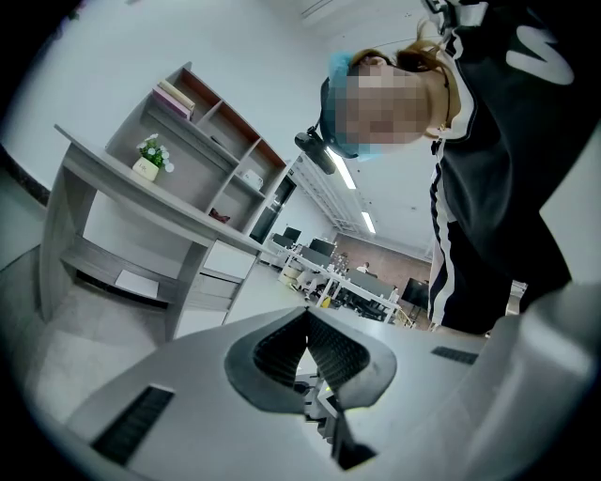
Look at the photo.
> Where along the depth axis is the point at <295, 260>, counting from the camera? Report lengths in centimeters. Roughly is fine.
Approximately 337 centimeters.
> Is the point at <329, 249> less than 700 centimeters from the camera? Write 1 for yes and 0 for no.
1
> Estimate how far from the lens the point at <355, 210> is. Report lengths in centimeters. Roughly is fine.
Approximately 431 centimeters.
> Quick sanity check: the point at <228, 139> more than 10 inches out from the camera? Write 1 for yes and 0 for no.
1
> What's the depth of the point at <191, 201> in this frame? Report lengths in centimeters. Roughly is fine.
Approximately 68 centimeters.
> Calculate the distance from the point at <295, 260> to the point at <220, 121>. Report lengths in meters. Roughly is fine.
Approximately 3.01 meters.
